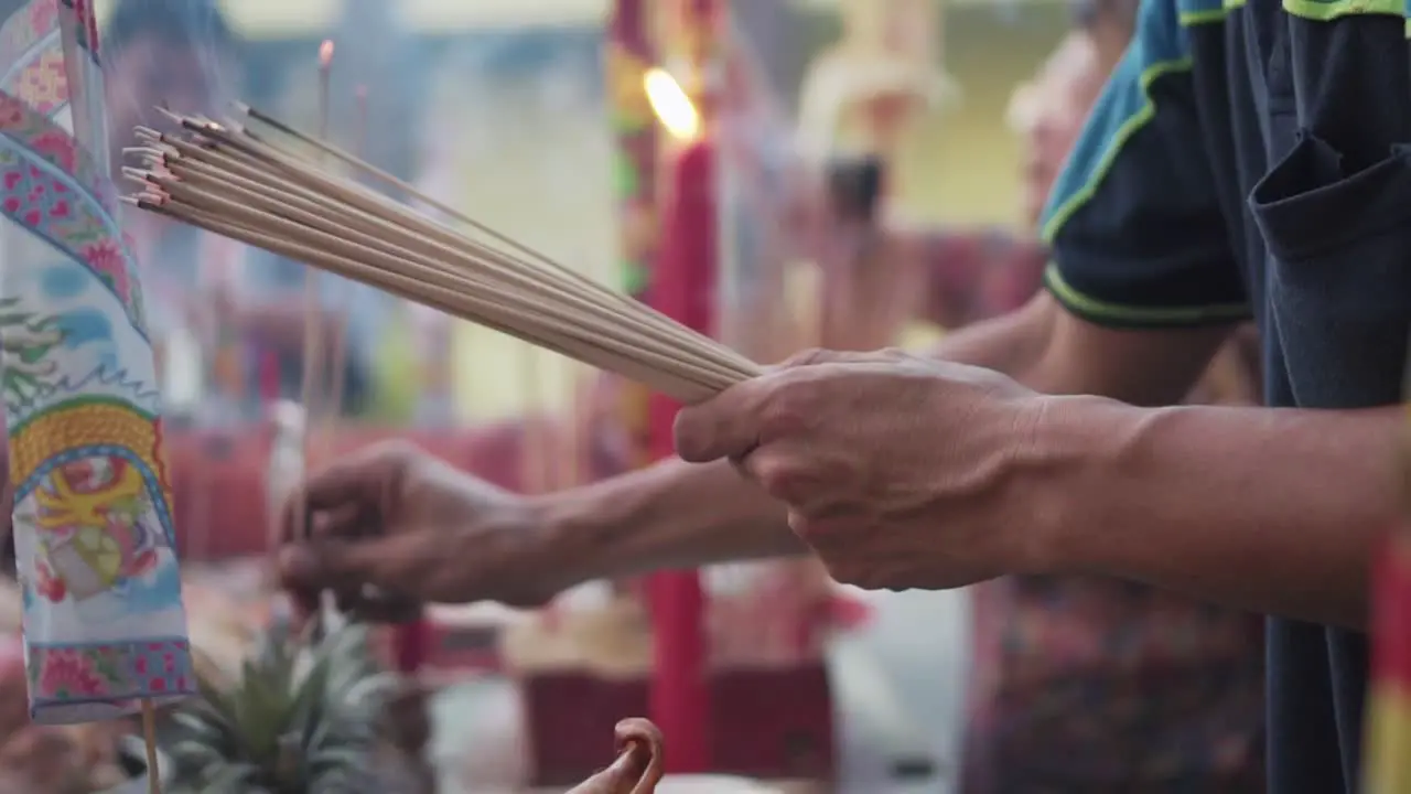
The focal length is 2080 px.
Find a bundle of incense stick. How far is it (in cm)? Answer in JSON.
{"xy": [412, 250], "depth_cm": 74.9}
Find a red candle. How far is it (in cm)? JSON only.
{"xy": [681, 591], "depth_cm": 99.3}
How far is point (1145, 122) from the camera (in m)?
0.875
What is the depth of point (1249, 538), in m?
0.676
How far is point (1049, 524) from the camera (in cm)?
71.4
